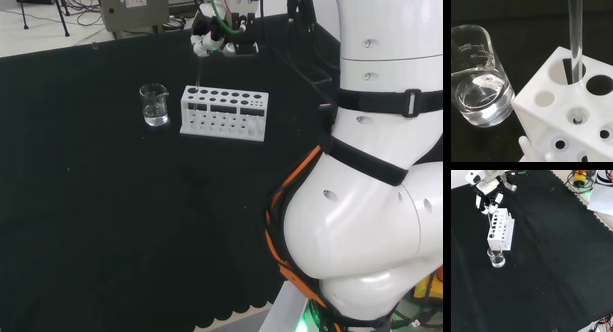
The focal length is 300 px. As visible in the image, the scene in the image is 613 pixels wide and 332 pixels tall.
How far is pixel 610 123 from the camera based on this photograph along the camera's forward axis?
0.689 feet

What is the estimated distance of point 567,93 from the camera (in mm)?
231

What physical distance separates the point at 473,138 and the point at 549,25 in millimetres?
191

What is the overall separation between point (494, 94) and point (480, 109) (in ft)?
0.073

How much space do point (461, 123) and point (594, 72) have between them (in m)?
0.180

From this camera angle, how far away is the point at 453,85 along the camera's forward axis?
278 mm

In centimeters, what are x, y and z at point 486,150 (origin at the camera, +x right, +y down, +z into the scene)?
(-4.9, 7.5, 31.8)

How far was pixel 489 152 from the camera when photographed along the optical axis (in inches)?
12.42

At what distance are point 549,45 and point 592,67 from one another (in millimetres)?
158

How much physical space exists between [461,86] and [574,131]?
0.402 ft

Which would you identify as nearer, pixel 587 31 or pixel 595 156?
pixel 595 156

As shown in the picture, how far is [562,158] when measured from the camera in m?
0.287

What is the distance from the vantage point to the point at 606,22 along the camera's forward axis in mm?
399

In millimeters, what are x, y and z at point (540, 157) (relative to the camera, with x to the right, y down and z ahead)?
(8, 72, 278)

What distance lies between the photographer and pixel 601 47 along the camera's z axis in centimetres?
37.3

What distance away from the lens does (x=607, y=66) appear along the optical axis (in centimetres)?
24.0

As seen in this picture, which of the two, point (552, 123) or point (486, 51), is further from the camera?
point (486, 51)

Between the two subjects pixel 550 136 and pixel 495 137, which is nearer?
pixel 550 136

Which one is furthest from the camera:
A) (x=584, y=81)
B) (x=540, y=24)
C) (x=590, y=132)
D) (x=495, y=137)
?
(x=540, y=24)

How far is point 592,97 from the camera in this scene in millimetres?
224

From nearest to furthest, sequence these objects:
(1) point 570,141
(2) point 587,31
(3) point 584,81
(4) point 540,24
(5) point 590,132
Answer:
(5) point 590,132 < (3) point 584,81 < (1) point 570,141 < (2) point 587,31 < (4) point 540,24

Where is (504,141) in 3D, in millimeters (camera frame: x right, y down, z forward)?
(-30, 65, 320)

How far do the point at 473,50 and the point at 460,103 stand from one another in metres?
0.061
